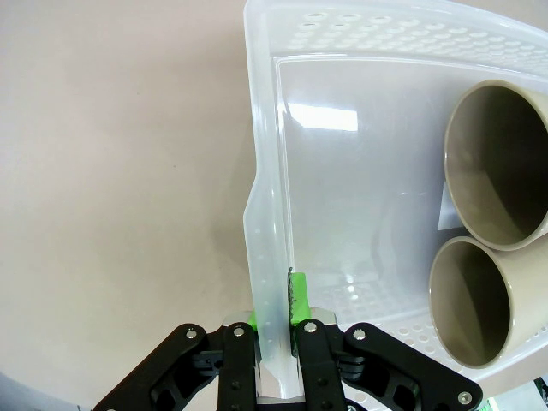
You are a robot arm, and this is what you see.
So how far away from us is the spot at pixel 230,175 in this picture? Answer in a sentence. I'd estimate 7.5 in.
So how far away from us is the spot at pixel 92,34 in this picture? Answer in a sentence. I'd estimate 6.1 in.
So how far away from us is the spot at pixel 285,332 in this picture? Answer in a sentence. I'd estimate 4.6 in.
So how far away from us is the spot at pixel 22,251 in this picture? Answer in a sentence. I'd estimate 8.3 in.
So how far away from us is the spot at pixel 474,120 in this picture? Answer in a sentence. I'd estimate 6.0 in.
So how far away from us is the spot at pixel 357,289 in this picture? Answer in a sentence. I'd estimate 8.2 in.
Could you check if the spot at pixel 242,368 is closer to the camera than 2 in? no
